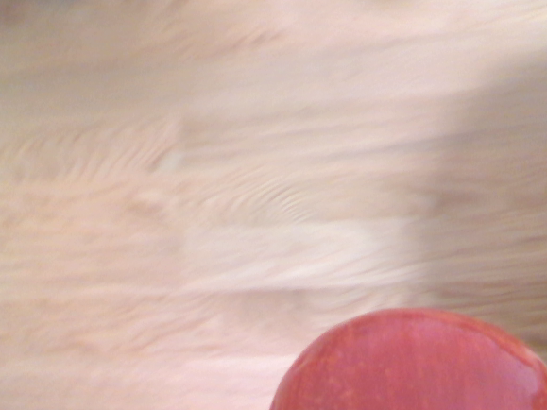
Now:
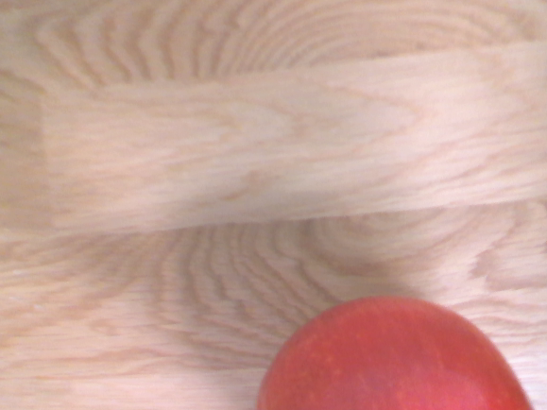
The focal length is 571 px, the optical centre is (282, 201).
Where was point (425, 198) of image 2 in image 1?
[349, 282]
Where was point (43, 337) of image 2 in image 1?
[174, 338]
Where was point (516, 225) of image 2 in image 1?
[388, 297]
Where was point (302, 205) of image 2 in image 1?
[294, 283]
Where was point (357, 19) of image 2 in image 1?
[321, 204]
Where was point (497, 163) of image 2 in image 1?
[380, 269]
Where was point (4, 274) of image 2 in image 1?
[159, 307]
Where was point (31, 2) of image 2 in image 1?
[186, 190]
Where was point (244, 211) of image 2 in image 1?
[268, 284]
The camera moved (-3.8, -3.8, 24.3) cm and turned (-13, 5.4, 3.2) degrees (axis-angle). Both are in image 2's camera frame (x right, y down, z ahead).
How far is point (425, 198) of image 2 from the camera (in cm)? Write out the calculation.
Match in image 1: (349, 282)
Lens distortion: small
With the camera's turn undone = (349, 282) rotated by (13, -5.4, -3.2) degrees = (295, 149)
Shift in x = 295 - 425 = -130 px
Pixels from centre = 295 - 282 = 13 px
Depth = (focal length × move right - pixels from centre × move ahead) / shift = (571 × (-3.8) - 13 × 24.3) / (-130) = (-2169.8 - 315.9) / (-130) = -2485.7 / (-130) = 19.1 cm
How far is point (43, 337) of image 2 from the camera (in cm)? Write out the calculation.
Match in image 1: (174, 338)
Lens distortion: small
With the camera's turn undone = (174, 338) rotated by (13, -5.4, -3.2) degrees = (125, 215)
Shift in y = 215 - 337 = -122 px
Pixels from centre = 215 - 201 = 14 px
Depth = (focal length × move down - pixels from centre × move ahead) / shift = (571 × (-3.8) - 14 × 24.3) / (-122) = (-2169.8 - 340.2) / (-122) = -2510 / (-122) = 20.6 cm
